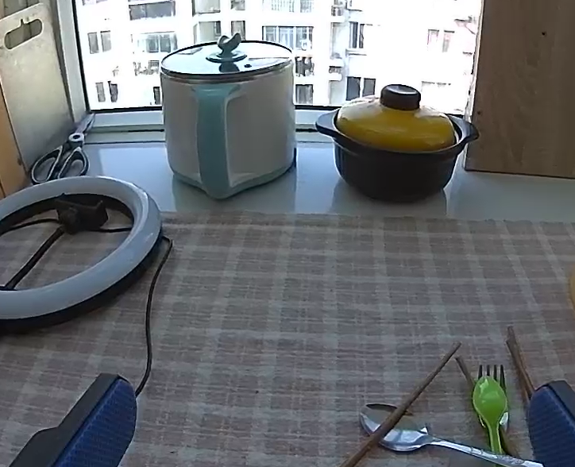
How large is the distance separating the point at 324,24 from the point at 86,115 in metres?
0.421

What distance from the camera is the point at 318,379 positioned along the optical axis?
365mm

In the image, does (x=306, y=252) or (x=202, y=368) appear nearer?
(x=202, y=368)

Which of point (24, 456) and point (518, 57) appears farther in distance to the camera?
point (518, 57)

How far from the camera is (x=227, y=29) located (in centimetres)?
70.2

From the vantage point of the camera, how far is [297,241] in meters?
0.511

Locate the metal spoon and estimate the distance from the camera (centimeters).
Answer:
[404, 437], 31.4 centimeters

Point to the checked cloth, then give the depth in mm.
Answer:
(247, 314), 424 mm

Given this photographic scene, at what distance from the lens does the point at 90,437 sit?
8.8 cm

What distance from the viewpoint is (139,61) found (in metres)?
0.733

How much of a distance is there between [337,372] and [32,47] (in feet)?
2.001

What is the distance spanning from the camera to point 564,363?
1.187 ft

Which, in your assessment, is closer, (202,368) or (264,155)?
(202,368)

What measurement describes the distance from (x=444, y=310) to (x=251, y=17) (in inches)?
20.38

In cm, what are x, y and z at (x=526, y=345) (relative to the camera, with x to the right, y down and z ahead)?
(20.7, 9.7, 38.2)

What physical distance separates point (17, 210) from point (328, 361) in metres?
0.419

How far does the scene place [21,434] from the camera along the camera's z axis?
1.033ft

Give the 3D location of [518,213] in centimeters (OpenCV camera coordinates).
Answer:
(28.4, -2.6, 55.8)

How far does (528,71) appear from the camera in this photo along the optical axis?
22.51 inches

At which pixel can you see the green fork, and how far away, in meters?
(490, 399), 0.310 meters
